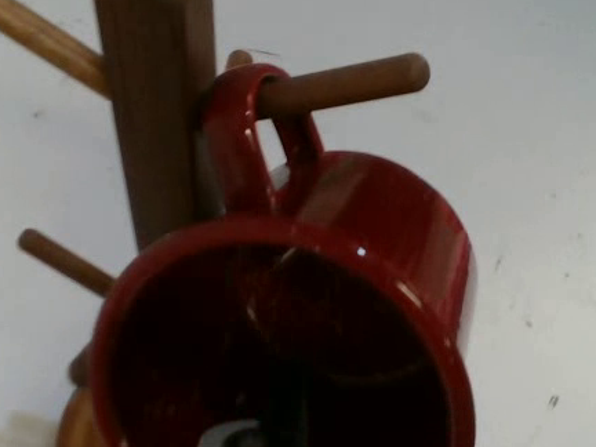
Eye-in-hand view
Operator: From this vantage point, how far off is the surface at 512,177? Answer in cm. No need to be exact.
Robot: From the viewpoint of this photo, the surface at 512,177 is 57 centimetres away.
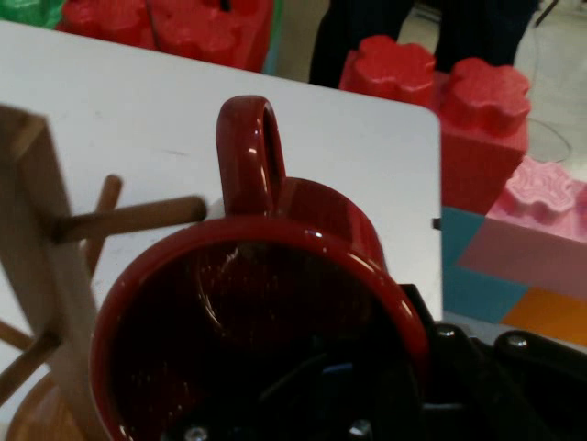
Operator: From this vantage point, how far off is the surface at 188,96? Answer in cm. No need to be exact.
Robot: From the viewpoint of this photo, the surface at 188,96 is 68 centimetres away.
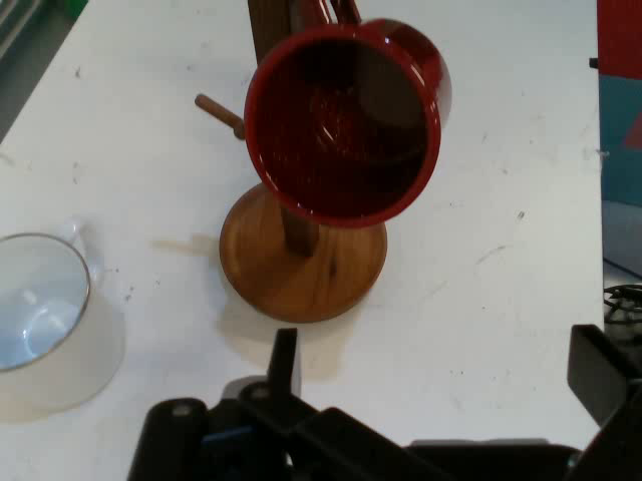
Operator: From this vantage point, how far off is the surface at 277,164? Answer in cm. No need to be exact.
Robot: From the viewpoint of this photo, the surface at 277,164 is 33 centimetres away.
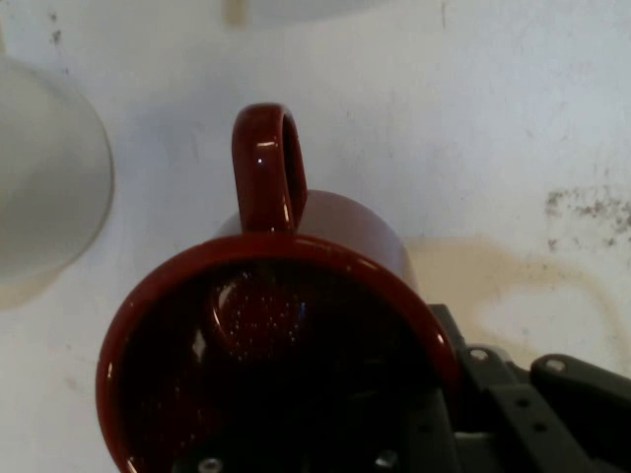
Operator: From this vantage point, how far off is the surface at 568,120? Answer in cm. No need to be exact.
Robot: From the viewpoint of this photo, the surface at 568,120 is 24 centimetres away.
